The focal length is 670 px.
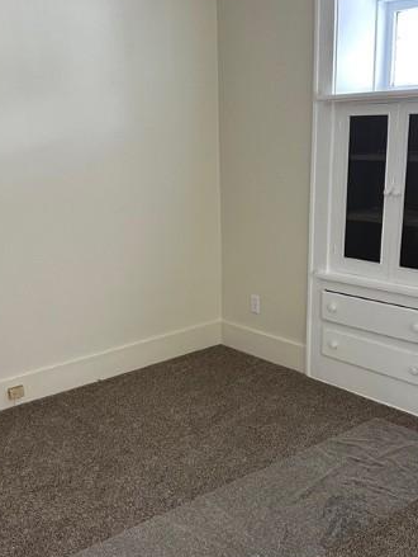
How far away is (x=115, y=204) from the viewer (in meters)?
3.84

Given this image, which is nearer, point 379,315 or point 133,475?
point 133,475

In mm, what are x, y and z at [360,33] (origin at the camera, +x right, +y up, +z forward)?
(757, 1221, 3479)

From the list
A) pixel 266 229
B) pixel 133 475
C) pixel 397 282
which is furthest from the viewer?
pixel 266 229

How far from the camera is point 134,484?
2.83m

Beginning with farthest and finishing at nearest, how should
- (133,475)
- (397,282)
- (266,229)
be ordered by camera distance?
(266,229) > (397,282) > (133,475)

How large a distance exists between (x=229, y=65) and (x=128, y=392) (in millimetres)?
2009

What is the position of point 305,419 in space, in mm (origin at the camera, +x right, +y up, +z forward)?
(496, -722, 3400)

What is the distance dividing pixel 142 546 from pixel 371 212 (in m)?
2.03

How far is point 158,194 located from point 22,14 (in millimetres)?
1212

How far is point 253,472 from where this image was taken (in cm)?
291

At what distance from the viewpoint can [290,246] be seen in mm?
3919

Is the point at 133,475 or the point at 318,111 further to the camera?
the point at 318,111

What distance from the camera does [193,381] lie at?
3.91m

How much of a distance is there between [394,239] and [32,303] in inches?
75.7

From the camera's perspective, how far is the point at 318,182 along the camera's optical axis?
3668mm

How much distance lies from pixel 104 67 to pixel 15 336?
152cm

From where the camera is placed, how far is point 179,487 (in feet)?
9.19

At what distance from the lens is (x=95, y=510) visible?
8.66ft

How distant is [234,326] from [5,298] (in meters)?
1.54

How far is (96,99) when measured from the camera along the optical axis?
144 inches

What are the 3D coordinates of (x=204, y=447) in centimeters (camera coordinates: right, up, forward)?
(-2, -80, 314)

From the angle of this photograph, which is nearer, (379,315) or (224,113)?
(379,315)
